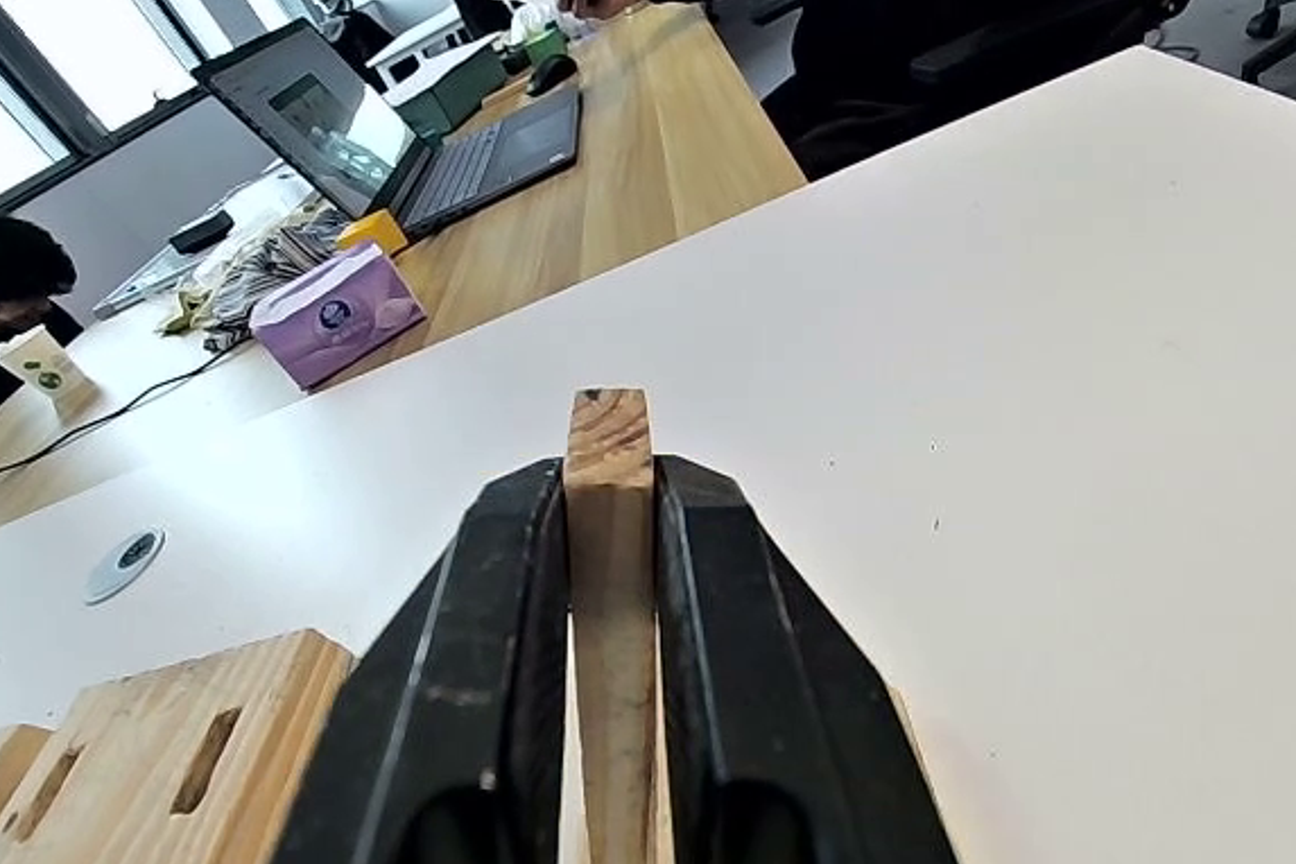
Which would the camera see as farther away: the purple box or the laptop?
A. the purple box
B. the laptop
B
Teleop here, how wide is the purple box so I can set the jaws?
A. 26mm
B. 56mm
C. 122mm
C
